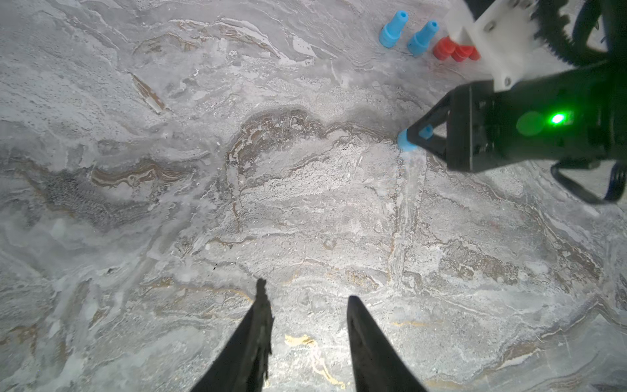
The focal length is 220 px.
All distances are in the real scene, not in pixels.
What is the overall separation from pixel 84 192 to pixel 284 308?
0.210 meters

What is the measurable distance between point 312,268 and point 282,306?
0.146 ft

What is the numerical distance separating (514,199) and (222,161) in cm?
39.3

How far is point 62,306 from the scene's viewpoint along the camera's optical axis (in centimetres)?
18.0

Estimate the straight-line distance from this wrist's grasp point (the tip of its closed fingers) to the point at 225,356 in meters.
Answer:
0.042

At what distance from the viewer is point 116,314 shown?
0.186 metres

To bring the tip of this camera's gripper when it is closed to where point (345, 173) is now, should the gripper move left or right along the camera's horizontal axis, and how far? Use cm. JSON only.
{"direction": "right", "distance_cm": 4.4}

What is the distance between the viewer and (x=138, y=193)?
8.23 inches

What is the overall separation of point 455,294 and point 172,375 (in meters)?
0.300

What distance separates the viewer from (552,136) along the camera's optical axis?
0.158 metres

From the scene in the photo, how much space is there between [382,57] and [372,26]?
48 millimetres

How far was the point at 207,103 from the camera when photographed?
0.795 ft

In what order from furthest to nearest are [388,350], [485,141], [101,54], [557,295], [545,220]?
[545,220] > [557,295] > [101,54] > [485,141] > [388,350]

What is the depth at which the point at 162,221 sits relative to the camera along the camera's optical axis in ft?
0.683

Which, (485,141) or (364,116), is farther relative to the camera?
(364,116)

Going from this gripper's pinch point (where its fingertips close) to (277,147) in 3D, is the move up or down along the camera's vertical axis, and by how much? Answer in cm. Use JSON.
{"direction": "up", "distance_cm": 8.9}

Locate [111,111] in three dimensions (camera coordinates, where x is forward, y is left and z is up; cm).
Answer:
(21.9, 19.7, 6.8)

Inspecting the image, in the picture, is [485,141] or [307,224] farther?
[307,224]

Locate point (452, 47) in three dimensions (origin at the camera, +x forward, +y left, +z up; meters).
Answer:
(0.321, -0.210, 0.187)

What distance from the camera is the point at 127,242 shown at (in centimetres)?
19.9

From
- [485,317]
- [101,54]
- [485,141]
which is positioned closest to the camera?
[485,141]

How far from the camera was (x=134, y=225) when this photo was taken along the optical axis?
0.203 meters

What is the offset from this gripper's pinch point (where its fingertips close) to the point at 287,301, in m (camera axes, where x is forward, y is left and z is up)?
(0.123, 0.022, -0.058)

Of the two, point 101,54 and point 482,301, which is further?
point 482,301

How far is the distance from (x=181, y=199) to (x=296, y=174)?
0.118m

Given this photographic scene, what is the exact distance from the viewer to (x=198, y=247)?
0.691ft

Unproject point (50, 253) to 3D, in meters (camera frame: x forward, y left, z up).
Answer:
(0.185, 0.218, -0.055)
